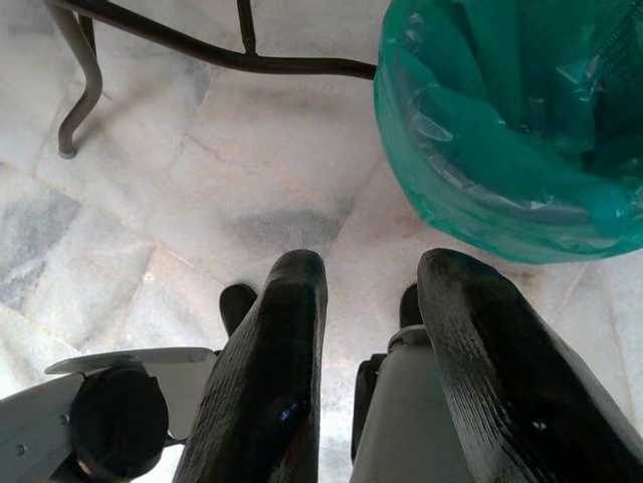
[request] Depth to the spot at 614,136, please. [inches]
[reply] Roughly 18.2 inches from the viewpoint.
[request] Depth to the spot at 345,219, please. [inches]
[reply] Roughly 25.1 inches from the viewpoint.
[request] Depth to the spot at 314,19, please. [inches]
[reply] Roughly 26.2 inches from the viewpoint.
